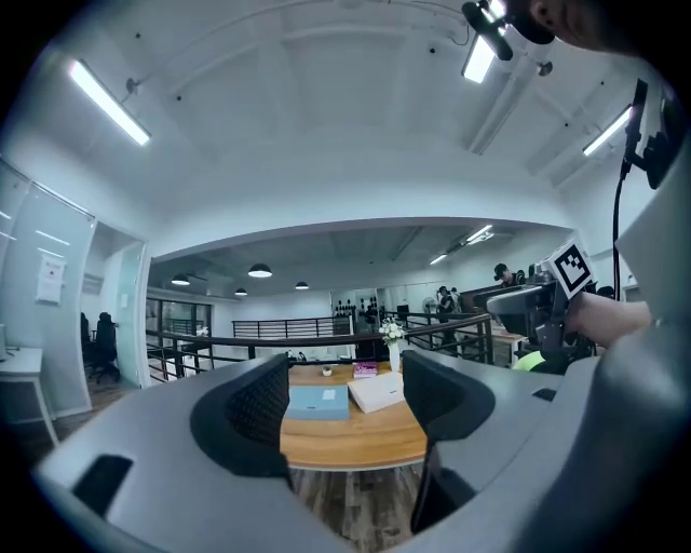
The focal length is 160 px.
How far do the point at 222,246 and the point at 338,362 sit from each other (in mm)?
1961

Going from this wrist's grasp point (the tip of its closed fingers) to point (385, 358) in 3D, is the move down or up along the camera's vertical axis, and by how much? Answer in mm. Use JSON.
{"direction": "down", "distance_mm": 715}

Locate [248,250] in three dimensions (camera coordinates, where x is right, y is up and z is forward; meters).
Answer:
(-3.193, 0.832, 4.832)

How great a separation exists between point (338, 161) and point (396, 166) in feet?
2.371

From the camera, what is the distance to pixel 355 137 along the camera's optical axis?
185.5 cm

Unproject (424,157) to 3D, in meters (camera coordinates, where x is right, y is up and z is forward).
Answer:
(1.042, 1.589, 1.789)

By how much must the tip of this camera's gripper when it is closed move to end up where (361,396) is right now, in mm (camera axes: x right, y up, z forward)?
(58, -512, 548)

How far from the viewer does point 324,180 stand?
173.0 cm

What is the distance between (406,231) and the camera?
4.882 metres

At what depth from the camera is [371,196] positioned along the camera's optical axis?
5.480 ft

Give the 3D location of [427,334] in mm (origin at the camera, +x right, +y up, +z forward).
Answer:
(763, -562, 1423)

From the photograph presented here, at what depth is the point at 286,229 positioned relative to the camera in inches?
65.34

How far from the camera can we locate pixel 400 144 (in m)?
1.828

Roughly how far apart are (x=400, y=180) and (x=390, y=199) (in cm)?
32.0

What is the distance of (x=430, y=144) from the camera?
6.024 ft

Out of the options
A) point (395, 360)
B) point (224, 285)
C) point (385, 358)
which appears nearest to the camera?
point (395, 360)

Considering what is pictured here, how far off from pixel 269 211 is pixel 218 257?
4840 mm

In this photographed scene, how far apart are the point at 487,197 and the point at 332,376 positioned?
273.4cm

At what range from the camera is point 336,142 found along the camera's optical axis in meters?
1.848

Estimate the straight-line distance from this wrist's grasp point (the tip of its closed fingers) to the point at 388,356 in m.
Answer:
1.526

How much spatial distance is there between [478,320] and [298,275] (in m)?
6.621

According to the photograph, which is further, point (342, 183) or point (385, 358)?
point (342, 183)

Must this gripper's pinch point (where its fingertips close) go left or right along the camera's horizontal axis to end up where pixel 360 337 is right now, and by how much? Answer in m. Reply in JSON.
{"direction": "right", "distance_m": 0.112}

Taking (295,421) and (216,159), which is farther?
(216,159)

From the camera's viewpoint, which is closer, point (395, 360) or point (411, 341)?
point (395, 360)

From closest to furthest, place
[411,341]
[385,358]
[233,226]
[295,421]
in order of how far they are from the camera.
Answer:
1. [295,421]
2. [385,358]
3. [233,226]
4. [411,341]

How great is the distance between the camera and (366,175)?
1732 mm
